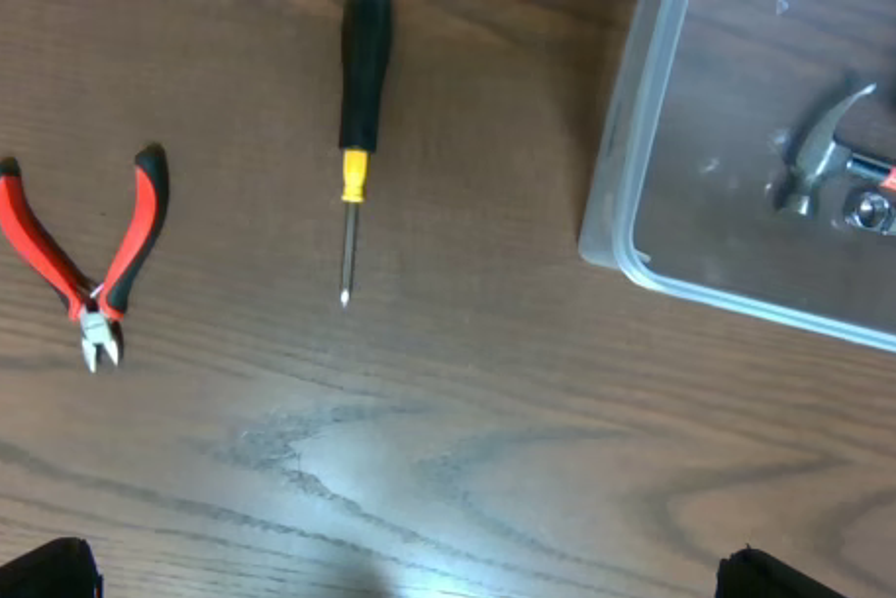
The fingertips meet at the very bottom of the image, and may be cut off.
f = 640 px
The arm's lateral step to align the jaws with the container seen at (740, 65) is 16 cm right.
The arm's lateral step to align the jaws with the black-and-yellow screwdriver is 2 cm left.
The arm's lateral step to align the jaws with the hammer is 21 cm right.
Ignoring sideways offset, the black-and-yellow screwdriver is ahead of the fingertips along the gripper's axis by 26 cm.
